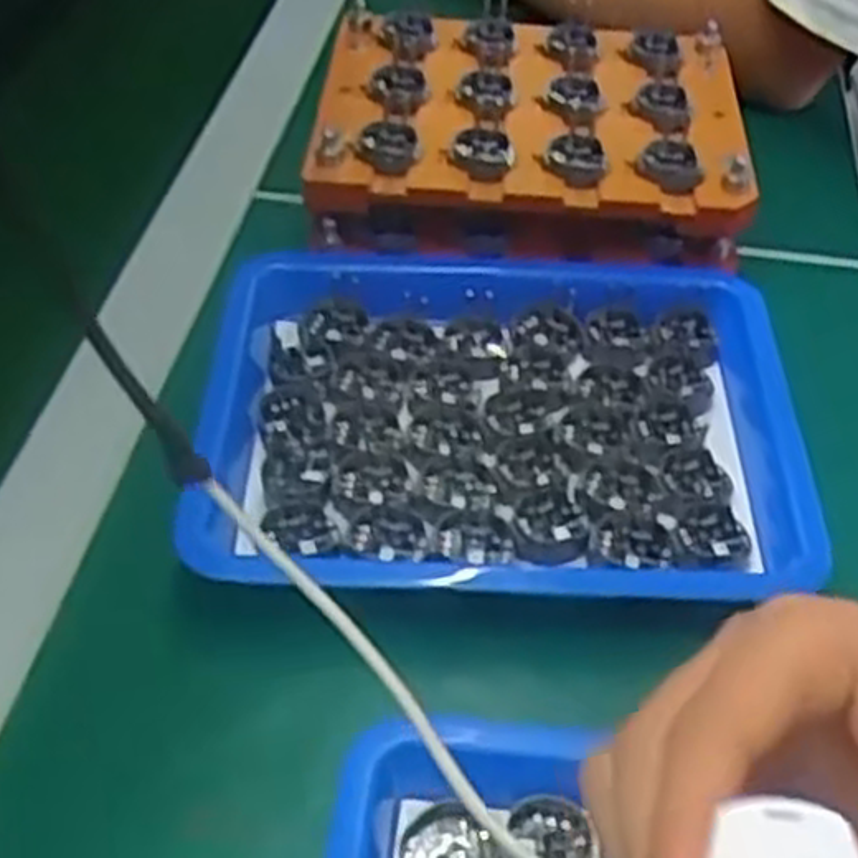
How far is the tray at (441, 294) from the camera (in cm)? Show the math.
Opposite edges: (174, 510), (829, 535)
Physical size ≈ 25.0 cm
Size in pixels = sqrt((829 - 174)^2 + (535 - 510)^2) = 655 px
Focal length ≈ 1200 px
Depth = focal length * physical size / size in pixels = 1200 * 25.0 / 655 = 45.8 cm
